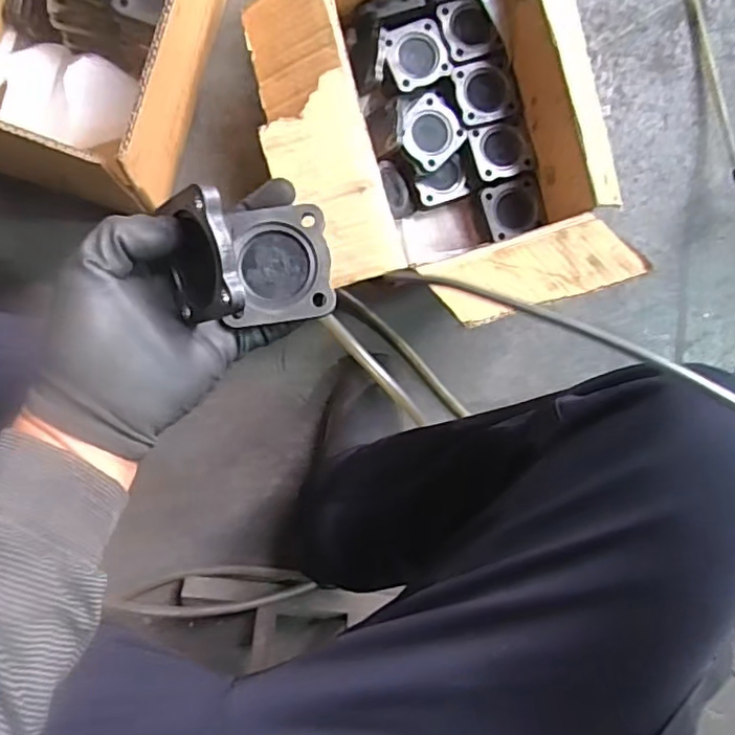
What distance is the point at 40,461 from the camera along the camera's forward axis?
319mm

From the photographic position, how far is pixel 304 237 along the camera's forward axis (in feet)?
1.277

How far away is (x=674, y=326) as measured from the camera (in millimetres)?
817

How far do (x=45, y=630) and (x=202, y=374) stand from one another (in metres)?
0.148

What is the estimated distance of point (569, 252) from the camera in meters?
0.627

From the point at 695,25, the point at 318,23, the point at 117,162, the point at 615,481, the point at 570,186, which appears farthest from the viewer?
the point at 695,25

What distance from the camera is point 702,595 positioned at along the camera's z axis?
35.4 cm

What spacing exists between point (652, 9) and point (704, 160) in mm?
204

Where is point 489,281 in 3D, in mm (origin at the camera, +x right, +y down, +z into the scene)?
(115, -81, 608)

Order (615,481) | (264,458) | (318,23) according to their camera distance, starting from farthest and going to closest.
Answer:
(264,458)
(318,23)
(615,481)

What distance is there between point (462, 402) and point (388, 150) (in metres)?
0.309

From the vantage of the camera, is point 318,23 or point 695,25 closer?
point 318,23

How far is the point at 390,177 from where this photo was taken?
755 millimetres

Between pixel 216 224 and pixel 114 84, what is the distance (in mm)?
417

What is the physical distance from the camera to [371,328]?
783mm

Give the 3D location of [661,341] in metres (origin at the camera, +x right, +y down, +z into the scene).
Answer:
(0.370, -0.032, 0.814)

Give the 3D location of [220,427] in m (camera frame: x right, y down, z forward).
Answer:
(-0.171, 0.070, 0.754)

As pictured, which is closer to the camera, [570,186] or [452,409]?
[570,186]

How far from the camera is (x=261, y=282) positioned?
39.1cm

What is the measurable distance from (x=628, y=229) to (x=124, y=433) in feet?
2.280

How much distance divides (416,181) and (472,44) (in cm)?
16.1

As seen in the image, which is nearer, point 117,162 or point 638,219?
point 117,162

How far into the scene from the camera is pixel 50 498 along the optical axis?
0.313 meters
